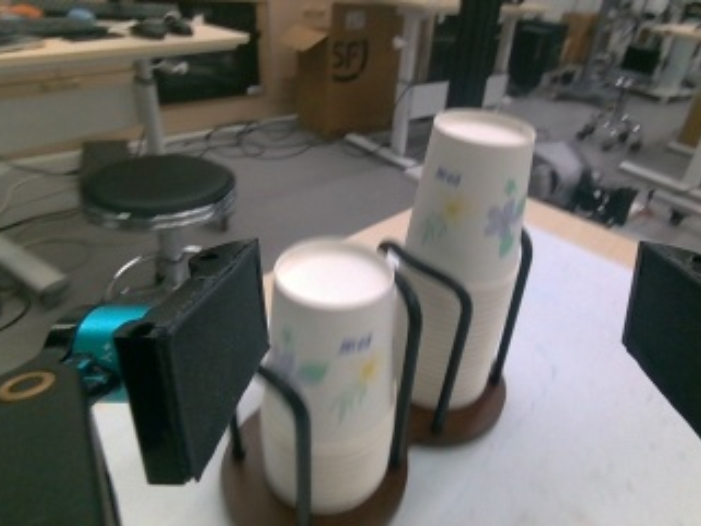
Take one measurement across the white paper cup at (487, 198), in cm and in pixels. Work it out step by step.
Real span ≈ 5.7 cm
Opposite edges: (420, 184), (525, 207)
Span in pixels = sqrt((525 - 420)^2 + (207 - 184)^2) = 107 px
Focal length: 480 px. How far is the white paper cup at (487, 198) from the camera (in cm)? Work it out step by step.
Depth = focal length * real span / span in pixels = 480 * 5.7 / 107 = 25.6 cm
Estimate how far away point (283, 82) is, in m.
2.630
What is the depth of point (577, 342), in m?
0.407
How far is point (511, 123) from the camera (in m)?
0.256
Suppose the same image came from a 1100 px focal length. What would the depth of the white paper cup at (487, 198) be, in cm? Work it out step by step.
Depth = focal length * real span / span in pixels = 1100 * 5.7 / 107 = 58.6 cm
